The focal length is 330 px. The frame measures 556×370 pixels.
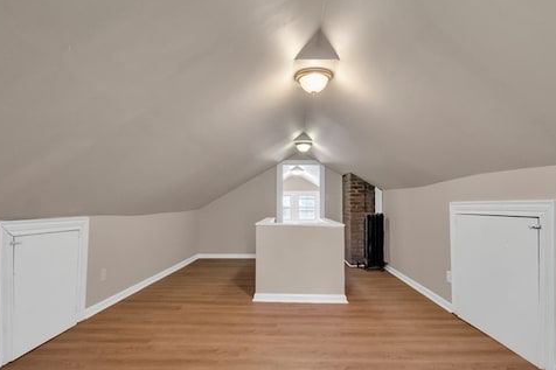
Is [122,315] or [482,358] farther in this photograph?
[122,315]

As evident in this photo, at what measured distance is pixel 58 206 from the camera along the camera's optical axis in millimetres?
2583

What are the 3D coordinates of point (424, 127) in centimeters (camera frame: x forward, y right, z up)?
(269, 121, 46)

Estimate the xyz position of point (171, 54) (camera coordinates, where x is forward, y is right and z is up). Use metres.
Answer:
(1.87, -0.59, 0.72)

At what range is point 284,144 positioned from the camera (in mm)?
5495

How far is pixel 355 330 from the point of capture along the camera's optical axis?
2.80 metres

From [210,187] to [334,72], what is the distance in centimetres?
325

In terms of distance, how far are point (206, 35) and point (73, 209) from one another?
6.33ft

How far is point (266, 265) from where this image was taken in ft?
12.5

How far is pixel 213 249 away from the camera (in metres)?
6.90

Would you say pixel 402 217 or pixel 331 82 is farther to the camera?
pixel 402 217

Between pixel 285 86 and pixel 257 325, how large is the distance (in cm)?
224

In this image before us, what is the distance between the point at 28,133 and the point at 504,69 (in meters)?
2.43

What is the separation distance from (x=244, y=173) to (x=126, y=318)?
11.0 feet

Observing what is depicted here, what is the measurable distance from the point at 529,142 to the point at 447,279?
6.09 feet

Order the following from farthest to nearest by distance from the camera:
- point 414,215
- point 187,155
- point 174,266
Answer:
point 174,266
point 414,215
point 187,155

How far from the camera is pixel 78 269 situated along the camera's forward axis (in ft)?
9.77

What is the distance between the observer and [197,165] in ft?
12.8

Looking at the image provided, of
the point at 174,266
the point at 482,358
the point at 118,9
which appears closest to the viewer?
the point at 118,9

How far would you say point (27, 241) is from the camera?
7.81ft

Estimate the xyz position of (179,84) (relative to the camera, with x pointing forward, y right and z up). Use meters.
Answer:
(2.17, -0.64, 0.64)

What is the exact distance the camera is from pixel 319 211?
7037 millimetres

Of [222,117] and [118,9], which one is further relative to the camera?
[222,117]
